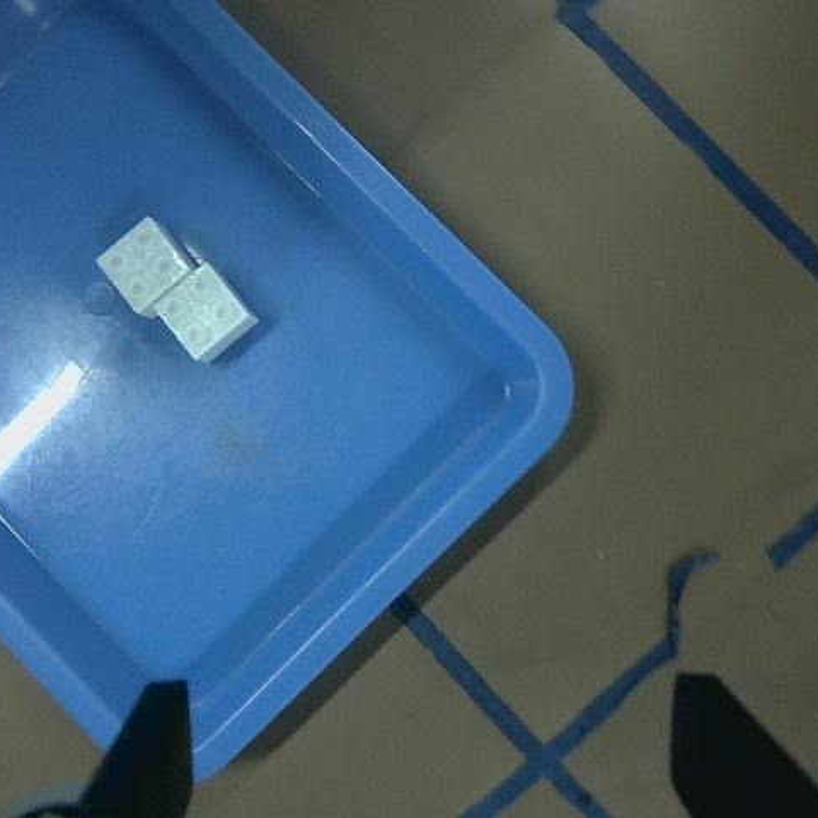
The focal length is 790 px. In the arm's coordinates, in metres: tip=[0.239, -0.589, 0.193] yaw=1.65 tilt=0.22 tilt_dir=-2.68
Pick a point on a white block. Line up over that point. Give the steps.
White block: at (207, 316)
Going straight down, the gripper lands at: (436, 580)
Error right in the picture ≈ -0.098 m
Error up in the picture ≈ 0.119 m
Picture right, in the arm's axes = (cos(yaw), sin(yaw)) = (cos(1.65), sin(1.65)) = (-0.079, 0.997)
Picture up, in the arm's axes = (-sin(yaw), cos(yaw)) = (-0.997, -0.079)
Move = error right × picture right + error up × picture up = -0.098 × (-0.079, 0.997) + 0.119 × (-0.997, -0.079) = (-0.111, -0.107) m
Target = tip + move = (0.239, -0.589) + (-0.111, -0.107) = (0.128, -0.696) m
Length of the move = √((-0.111)² + (-0.107)²) = 0.154 m
Already lined up (within 0.02 m)? 0.154 ≥ 0.02, so no
